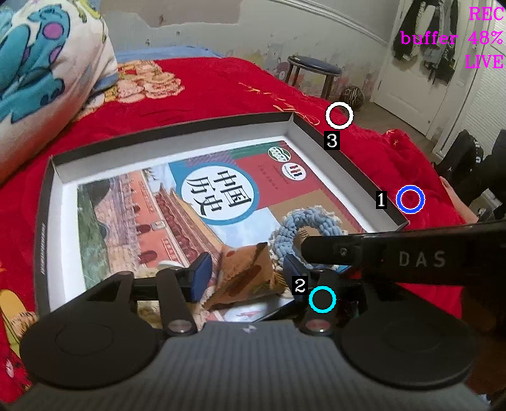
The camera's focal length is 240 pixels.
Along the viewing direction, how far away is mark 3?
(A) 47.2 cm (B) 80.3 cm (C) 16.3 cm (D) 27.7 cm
(A)

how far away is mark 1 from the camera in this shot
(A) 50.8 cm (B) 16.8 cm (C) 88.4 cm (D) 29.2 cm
(D)

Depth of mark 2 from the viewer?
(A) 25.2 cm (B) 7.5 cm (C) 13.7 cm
(B)

